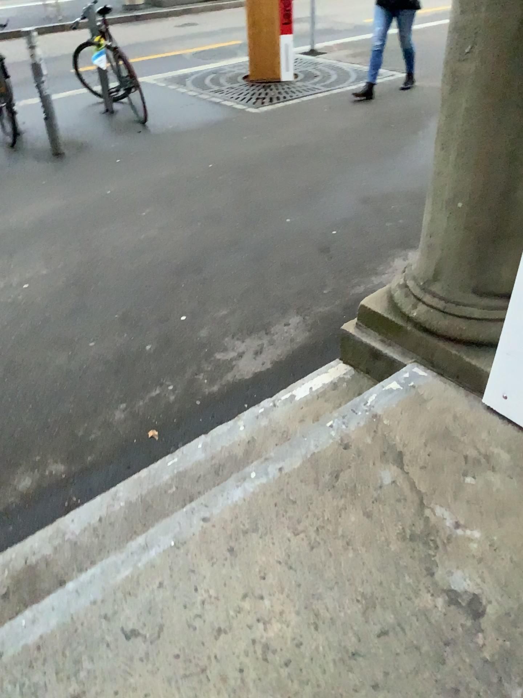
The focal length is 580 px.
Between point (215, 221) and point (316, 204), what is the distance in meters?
0.68

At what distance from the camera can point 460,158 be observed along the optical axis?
1632 mm

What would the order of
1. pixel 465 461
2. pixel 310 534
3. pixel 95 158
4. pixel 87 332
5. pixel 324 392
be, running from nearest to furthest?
pixel 310 534 → pixel 465 461 → pixel 324 392 → pixel 87 332 → pixel 95 158

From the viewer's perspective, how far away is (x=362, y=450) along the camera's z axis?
1.71 meters

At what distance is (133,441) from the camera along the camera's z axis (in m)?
2.06

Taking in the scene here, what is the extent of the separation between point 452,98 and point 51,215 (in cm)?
303

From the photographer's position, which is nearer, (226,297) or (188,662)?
(188,662)

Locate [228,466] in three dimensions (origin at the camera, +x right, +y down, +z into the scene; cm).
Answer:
(-10, 41, 189)

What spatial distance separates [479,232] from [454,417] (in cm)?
57

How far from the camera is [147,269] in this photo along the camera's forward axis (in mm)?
3166

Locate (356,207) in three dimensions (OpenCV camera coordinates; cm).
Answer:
(62, -87, 373)

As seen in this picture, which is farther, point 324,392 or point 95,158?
point 95,158

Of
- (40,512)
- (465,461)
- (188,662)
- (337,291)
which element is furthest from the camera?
(337,291)

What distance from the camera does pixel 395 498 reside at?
1.55 m

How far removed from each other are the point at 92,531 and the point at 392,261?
81.8 inches

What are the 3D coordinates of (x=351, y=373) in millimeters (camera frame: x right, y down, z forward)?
(353, 124, 2230)

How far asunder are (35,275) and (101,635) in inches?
91.3

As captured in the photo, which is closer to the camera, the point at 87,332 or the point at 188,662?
the point at 188,662

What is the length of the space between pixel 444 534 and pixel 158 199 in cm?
321

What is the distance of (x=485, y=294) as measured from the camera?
1792 millimetres

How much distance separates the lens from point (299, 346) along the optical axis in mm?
2498

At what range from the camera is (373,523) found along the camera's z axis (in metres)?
1.49

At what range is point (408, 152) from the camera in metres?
4.55
